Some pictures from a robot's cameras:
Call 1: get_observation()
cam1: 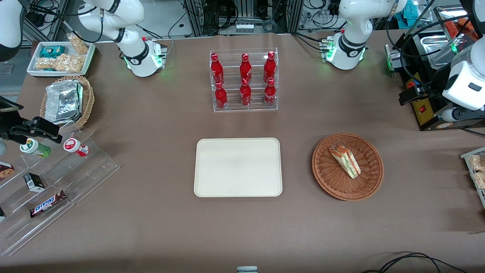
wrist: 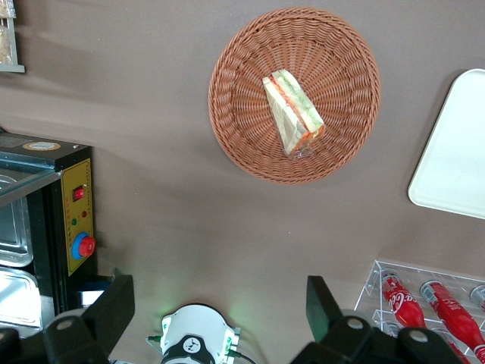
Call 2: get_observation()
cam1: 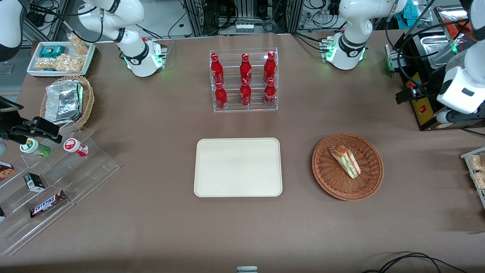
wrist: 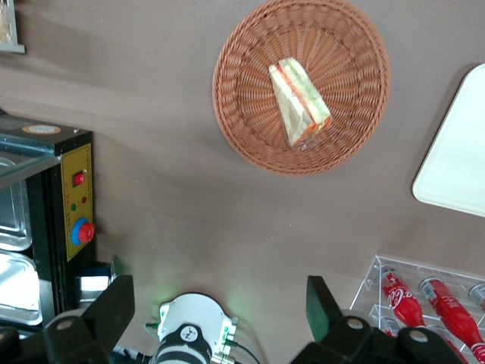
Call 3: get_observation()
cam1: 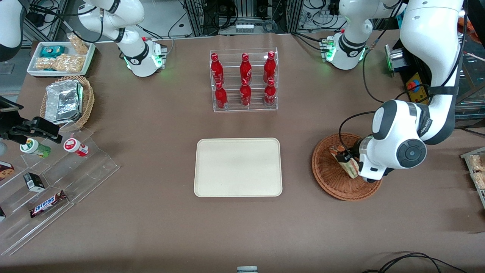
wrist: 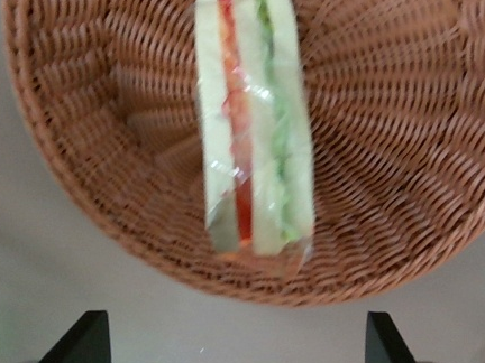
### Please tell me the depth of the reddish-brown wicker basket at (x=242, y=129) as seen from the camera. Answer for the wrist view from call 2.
Approximately 0.552 m

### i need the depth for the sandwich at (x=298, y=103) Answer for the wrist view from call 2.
Approximately 0.448 m

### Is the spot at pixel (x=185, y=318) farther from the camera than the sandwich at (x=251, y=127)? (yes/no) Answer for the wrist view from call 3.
Yes

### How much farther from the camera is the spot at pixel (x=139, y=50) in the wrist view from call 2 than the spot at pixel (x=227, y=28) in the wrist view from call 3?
0.320 m

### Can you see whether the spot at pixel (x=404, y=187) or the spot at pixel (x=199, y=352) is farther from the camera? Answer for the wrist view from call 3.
The spot at pixel (x=199, y=352)

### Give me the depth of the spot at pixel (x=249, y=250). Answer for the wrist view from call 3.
Approximately 0.183 m

